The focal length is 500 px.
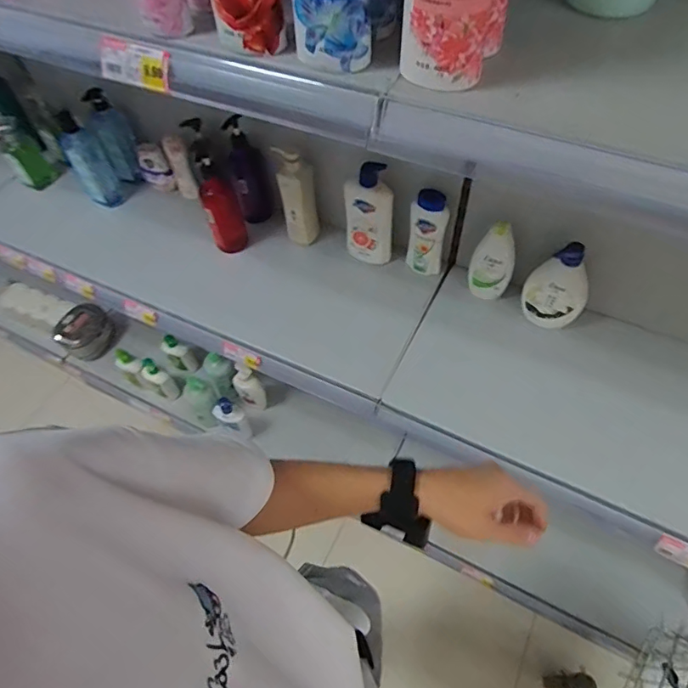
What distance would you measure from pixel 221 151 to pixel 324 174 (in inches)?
9.40

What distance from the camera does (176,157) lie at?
1221 millimetres

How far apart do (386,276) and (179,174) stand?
596 mm

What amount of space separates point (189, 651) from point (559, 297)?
2.873 feet

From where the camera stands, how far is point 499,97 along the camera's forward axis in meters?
0.453

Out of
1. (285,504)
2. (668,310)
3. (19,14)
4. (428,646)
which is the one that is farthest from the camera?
(428,646)

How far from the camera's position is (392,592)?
5.076 ft

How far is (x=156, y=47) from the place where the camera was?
51.1 centimetres

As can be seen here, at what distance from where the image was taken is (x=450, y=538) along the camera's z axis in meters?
1.331

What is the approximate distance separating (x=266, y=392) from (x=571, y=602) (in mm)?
1030

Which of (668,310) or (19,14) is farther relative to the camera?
(668,310)

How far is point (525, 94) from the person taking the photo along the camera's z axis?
457 mm

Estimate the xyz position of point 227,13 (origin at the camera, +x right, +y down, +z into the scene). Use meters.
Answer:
(-0.108, -0.305, 0.458)

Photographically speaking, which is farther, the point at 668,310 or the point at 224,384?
the point at 224,384

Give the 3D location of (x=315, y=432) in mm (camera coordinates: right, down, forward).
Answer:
(-95, 296, 1658)

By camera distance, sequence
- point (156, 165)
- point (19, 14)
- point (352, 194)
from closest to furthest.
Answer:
point (19, 14) → point (352, 194) → point (156, 165)

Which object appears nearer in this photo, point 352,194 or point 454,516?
point 454,516

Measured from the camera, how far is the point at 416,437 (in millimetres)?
969

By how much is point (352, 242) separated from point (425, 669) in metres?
1.236

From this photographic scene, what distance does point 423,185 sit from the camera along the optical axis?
95.0cm

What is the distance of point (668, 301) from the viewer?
87.4cm

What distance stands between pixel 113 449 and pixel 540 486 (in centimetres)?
81.9

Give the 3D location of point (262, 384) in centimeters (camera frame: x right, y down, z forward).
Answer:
(-25.4, 12.6, 155.4)
